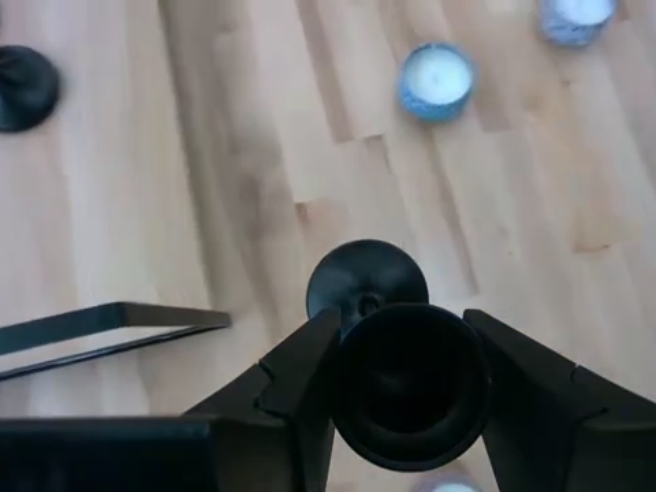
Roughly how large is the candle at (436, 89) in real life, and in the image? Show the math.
Physical size ≈ 6.4 cm
Edge pixels: (436, 44), (436, 119)
Apparent size = 119 − 44 = 75 px
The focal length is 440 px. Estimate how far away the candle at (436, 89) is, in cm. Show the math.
Distance = focal length × physical size ÷ apparent size = 440 × 6.4 ÷ 75 = 37.5 cm
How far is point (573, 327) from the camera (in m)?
0.363
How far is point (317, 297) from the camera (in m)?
0.234
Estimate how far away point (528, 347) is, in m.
0.082
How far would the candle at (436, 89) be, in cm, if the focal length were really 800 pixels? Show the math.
Distance = focal length × physical size ÷ apparent size = 800 × 6.4 ÷ 75 = 68.3 cm
